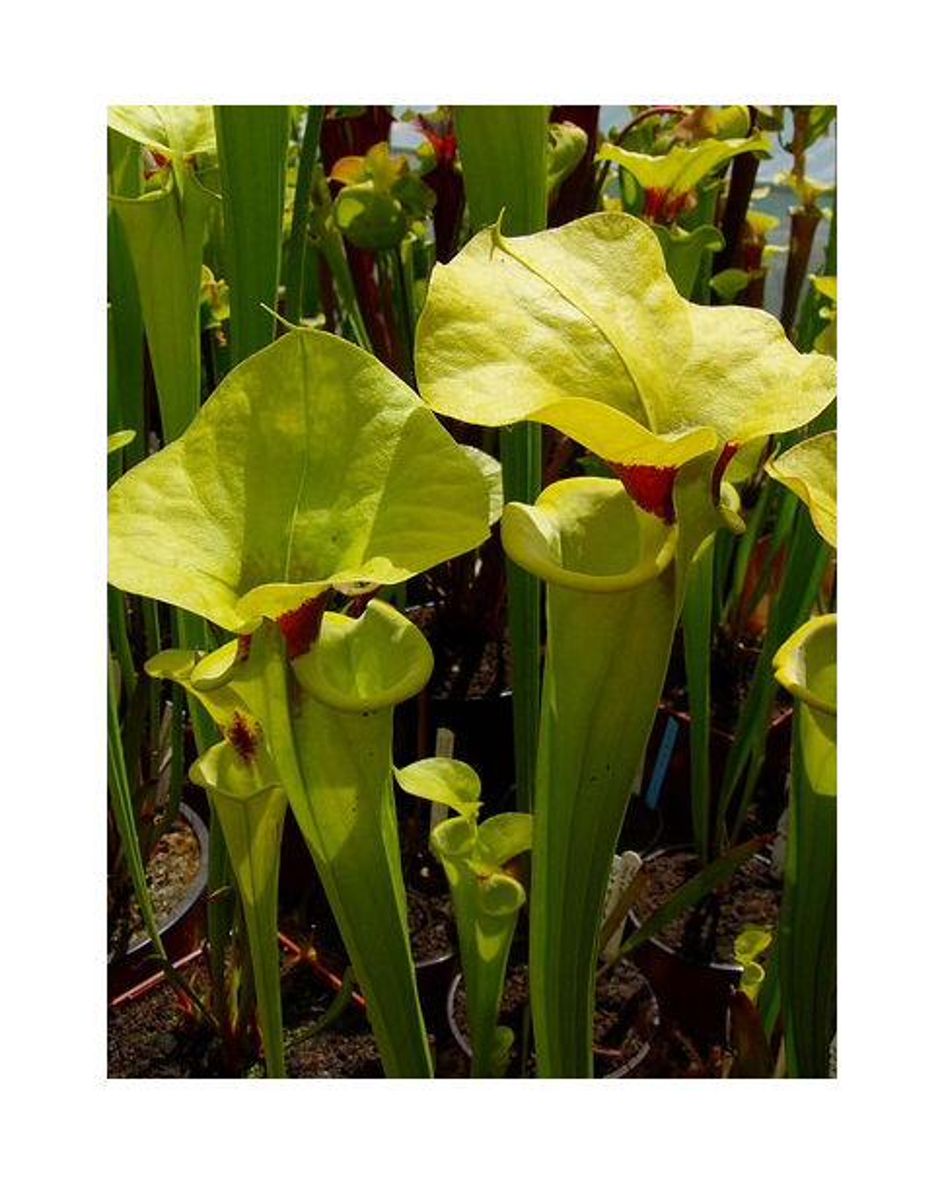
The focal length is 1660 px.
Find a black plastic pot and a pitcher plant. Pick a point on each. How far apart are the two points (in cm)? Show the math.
Black plastic pot: pixel (170, 929), depth ≈ 79.3 cm
Pitcher plant: pixel (604, 530), depth ≈ 47.5 cm
Gap across the image ≈ 25.5 cm
Depth gap = 79.3 - 47.5 = 31.8 cm
Straight-line distance = sqrt(gap across the image^2 + depth gap^2) = sqrt(25.5^2 + 31.8^2) = 40.8 cm
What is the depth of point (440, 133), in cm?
97.2
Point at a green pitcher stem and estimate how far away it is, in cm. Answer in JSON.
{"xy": [588, 791], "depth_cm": 48.2}
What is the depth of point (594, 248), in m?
0.458
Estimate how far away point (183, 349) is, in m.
0.596
